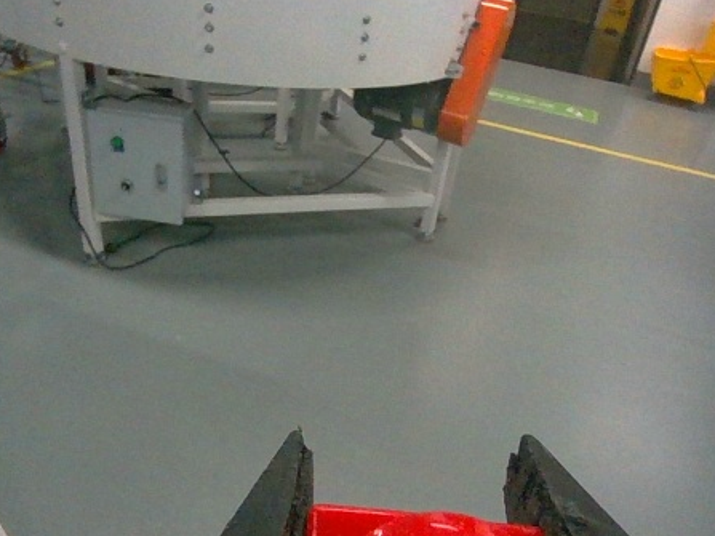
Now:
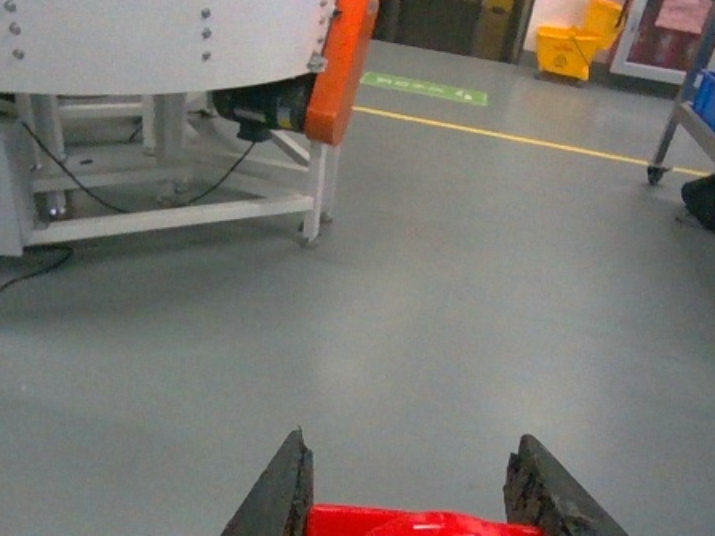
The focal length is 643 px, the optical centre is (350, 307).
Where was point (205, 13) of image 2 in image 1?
[366, 20]
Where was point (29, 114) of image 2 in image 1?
[195, 104]
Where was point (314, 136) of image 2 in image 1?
[444, 137]
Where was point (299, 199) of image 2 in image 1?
[421, 195]
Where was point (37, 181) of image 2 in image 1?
[195, 163]
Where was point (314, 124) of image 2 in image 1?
[446, 125]
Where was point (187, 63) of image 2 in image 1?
[345, 62]
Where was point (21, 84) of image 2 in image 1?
[207, 73]
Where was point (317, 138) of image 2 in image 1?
[447, 138]
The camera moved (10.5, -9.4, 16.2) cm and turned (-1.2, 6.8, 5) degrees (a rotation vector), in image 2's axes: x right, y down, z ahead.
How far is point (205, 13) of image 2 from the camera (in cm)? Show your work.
Same point in image 1: (366, 20)
Lens distortion: small
Without the rotation = (366, 20) rotated by (1.2, -6.8, -5) degrees = (263, 5)
Disparity in x = 263 - 205 = 58 px
Pixels from centre = 263 - 350 = -87 px
Depth = (focal length * move right - pixels from centre * move ahead) / disparity = (643 * 10.5 - (-87) * 16.2) / 58 = (6751.5 - (-1409.4)) / 58 = 8160.9 / 58 = 140.7 cm
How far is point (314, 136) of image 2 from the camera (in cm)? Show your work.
Same point in image 1: (444, 137)
Lens distortion: small
Without the rotation = (444, 137) rotated by (1.2, -6.8, -5) degrees = (352, 120)
Disparity in x = 352 - 314 = 38 px
Pixels from centre = 352 - 350 = 2 px
Depth = (focal length * move right - pixels from centre * move ahead) / disparity = (643 * 10.5 - 2 * 16.2) / 38 = (6751.5 - 32.4) / 38 = 6719.1 / 38 = 176.8 cm
